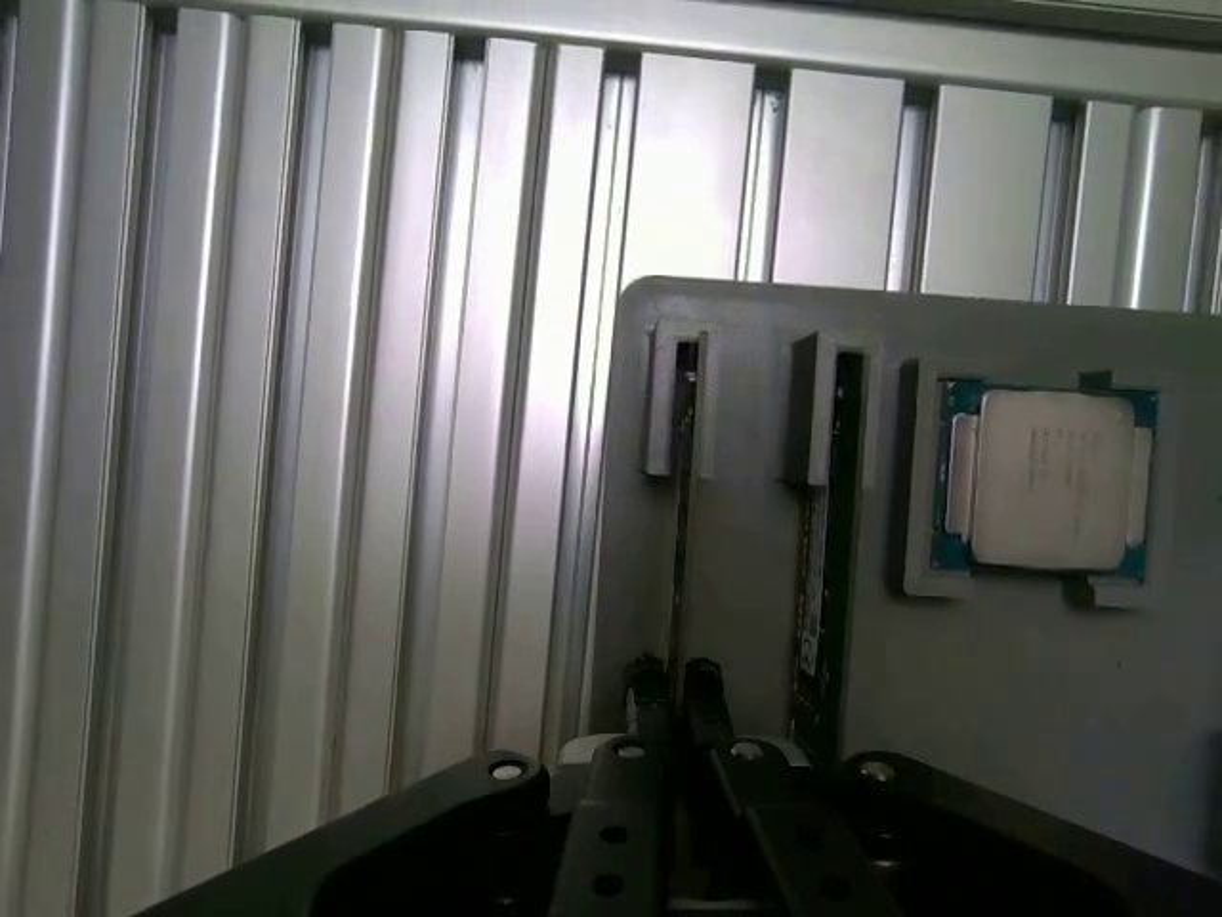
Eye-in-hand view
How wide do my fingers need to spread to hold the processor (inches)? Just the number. 2.0
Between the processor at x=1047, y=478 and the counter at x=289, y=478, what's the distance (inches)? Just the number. 7.4
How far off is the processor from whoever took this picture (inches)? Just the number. 7.0
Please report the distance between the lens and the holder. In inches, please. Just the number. 7.5
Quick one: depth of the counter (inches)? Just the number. 7.8
